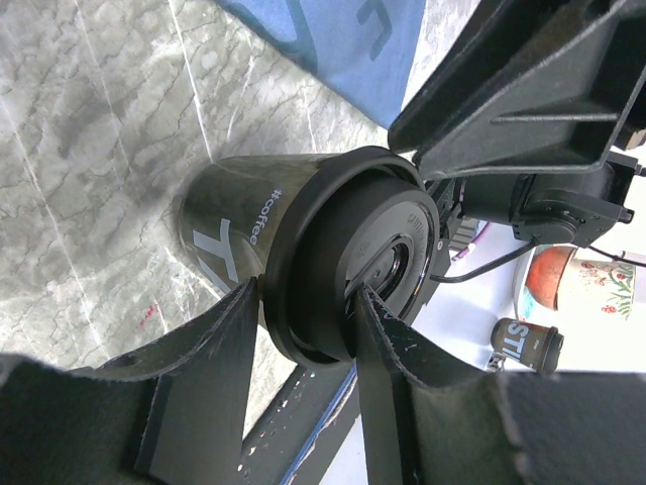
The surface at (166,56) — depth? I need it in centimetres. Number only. 17.4
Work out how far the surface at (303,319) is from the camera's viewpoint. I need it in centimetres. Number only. 13.2
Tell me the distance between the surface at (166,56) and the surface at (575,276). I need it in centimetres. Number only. 76.2
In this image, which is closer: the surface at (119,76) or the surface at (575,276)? surface at (119,76)
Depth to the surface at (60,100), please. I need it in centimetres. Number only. 14.8
